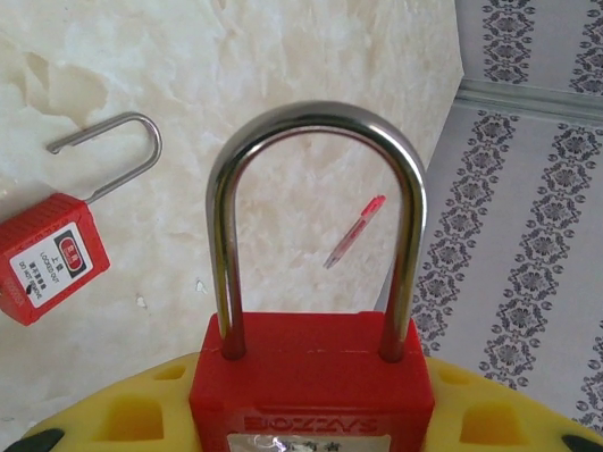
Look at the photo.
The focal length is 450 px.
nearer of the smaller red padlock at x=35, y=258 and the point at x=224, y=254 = The point at x=224, y=254.
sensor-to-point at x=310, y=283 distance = 473 mm.
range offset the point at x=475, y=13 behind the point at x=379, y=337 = 558 mm.
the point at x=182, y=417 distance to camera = 68 mm.
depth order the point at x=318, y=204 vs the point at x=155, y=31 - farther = The point at x=318, y=204.
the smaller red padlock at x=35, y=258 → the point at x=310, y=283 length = 316 mm.
